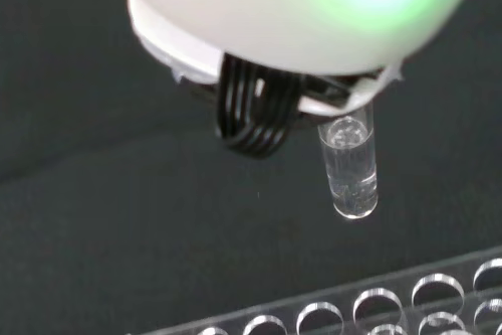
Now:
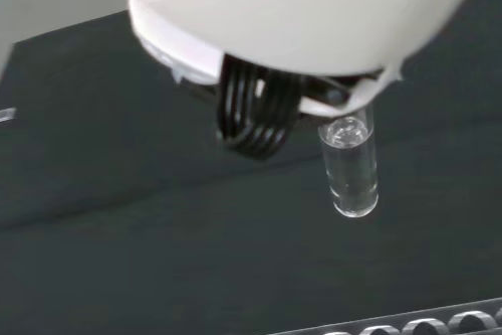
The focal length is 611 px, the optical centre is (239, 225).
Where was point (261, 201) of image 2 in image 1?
[180, 160]
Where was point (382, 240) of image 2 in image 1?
[324, 196]
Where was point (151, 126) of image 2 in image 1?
[50, 81]
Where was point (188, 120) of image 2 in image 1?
[93, 70]
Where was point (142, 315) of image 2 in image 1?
[36, 312]
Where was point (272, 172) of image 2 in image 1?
[192, 124]
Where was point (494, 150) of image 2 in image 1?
[455, 75]
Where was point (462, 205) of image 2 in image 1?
[419, 145]
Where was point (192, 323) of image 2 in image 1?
[97, 317]
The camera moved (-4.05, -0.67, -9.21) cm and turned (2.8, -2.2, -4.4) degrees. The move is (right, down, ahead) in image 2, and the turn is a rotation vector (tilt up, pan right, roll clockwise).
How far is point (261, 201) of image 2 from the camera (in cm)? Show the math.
Same point in image 1: (180, 160)
Lens distortion: small
Corrected for the turn = (180, 160) rotated by (-2.8, 2.2, 4.4) degrees = (208, 187)
Shift in x = 208 − 261 = -53 px
Pixels from centre = 208 − 239 = -31 px
Depth = (focal length × move right − pixels from centre × move ahead) / shift = (611 × (-4.05) − (-31) × (-9.21)) / (-53) = (-2474.55 − 285.51) / (-53) = -2760.06 / (-53) = 52.1 cm
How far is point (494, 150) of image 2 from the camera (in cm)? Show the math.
Same point in image 1: (455, 75)
Lens distortion: small
Corrected for the turn = (455, 75) rotated by (-2.8, 2.2, 4.4) degrees = (489, 122)
Shift in y = 122 − 150 = -28 px
Pixels from centre = 122 − 225 = -103 px
Depth = (focal length × move down − pixels from centre × move ahead) / shift = (611 × (-0.67) − (-103) × (-9.21)) / (-28) = (-409.37 − 948.63) / (-28) = -1358 / (-28) = 48.5 cm
